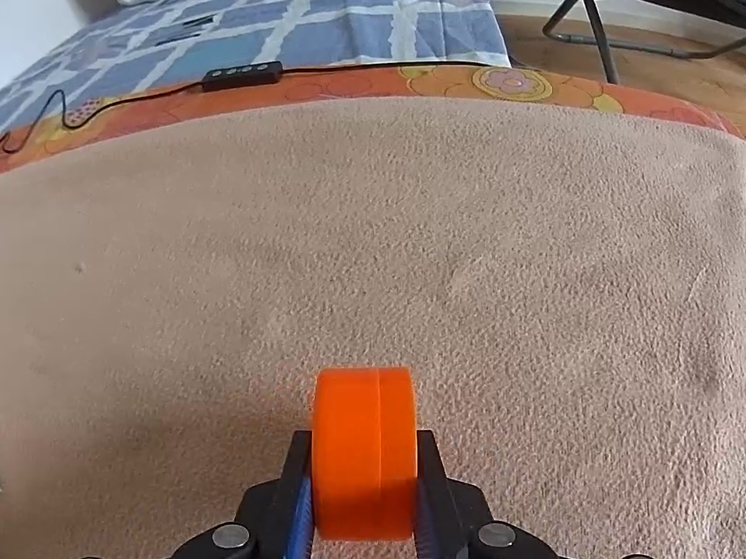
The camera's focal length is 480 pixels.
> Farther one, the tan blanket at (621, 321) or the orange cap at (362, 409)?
tan blanket
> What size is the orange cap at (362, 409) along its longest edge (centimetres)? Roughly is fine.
4
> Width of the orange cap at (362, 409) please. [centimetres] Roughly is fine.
2
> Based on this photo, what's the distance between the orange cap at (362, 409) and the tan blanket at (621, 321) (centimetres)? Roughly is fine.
11
